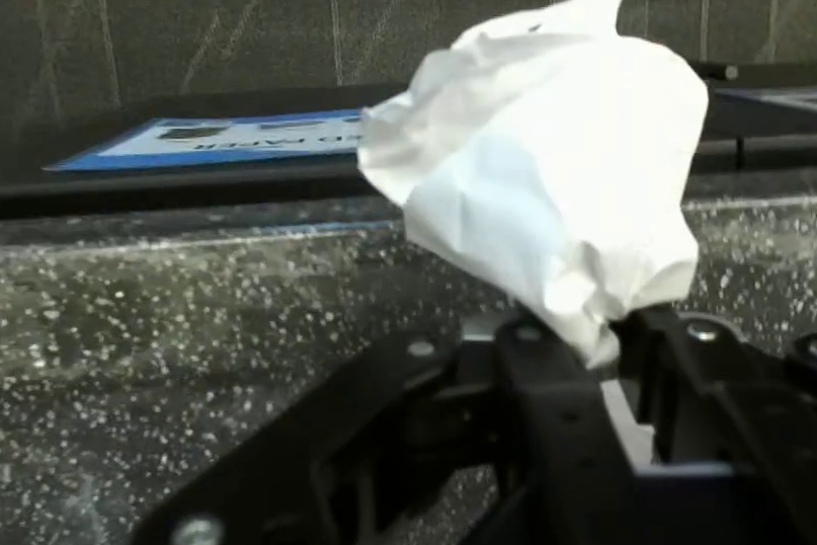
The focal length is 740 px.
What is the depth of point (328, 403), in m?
0.106
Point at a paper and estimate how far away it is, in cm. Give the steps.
Pixel: (526, 151)
Edges: (446, 259), (700, 79)
Apparent size = sqrt((700 - 446)^2 + (259 - 79)^2) = 311 px
Actual size ≈ 6.3 cm
Distance = focal length * actual size / apparent size = 740 * 6.3 / 311 = 15.0 cm
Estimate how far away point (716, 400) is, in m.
0.110
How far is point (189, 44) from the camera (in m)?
1.019
